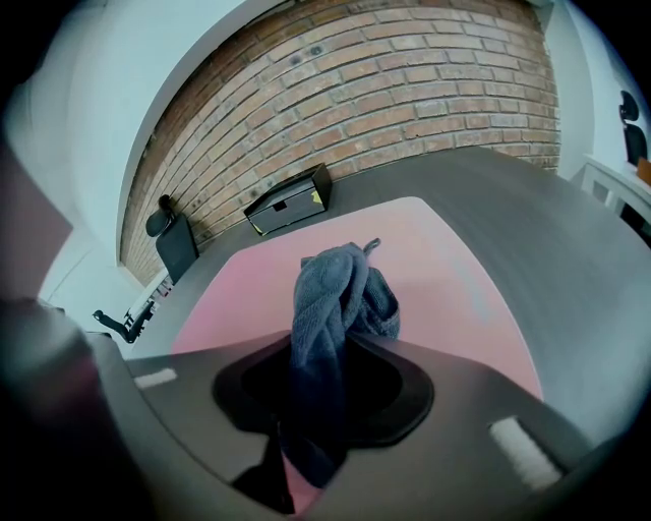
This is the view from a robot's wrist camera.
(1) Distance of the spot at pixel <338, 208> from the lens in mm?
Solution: Close to 323 mm.
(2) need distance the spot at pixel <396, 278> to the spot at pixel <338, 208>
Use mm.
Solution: 226 mm or so.
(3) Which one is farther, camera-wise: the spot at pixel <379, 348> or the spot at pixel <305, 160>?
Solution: That would be the spot at pixel <305, 160>.
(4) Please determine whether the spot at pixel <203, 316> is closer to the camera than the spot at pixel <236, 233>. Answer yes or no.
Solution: yes
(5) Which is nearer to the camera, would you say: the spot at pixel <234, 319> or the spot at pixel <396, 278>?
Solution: It looks like the spot at pixel <396, 278> is nearer.
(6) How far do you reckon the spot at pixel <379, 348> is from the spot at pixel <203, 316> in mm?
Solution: That's roughly 289 mm.
